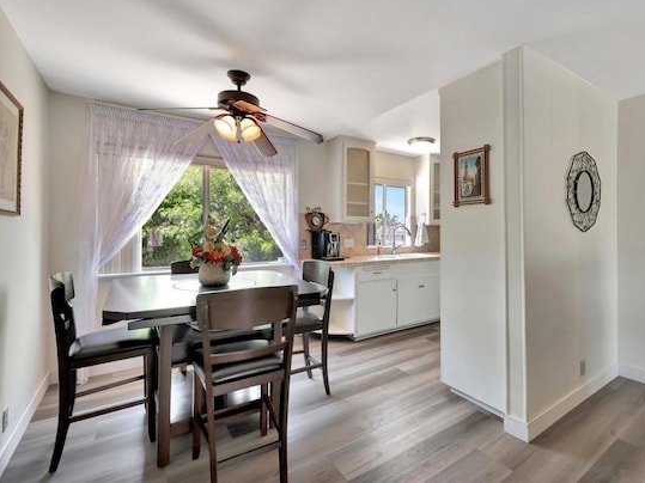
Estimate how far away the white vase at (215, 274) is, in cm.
213.9
